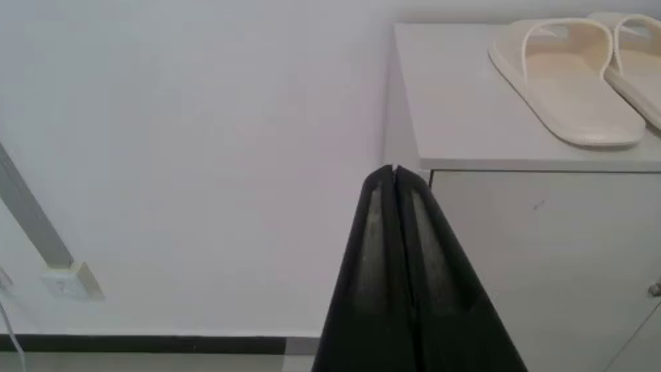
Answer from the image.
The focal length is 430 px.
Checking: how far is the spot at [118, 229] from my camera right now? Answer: 658 millimeters.
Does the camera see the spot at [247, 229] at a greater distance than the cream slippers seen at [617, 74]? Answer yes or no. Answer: Yes.
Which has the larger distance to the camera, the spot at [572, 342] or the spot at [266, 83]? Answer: The spot at [266, 83].
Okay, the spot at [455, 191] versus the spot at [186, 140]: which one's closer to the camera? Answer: The spot at [455, 191].
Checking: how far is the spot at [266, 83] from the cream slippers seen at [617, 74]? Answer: 358 millimeters.
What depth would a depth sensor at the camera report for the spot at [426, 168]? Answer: 259 millimeters.
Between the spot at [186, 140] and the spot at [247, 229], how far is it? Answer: 165 millimeters.
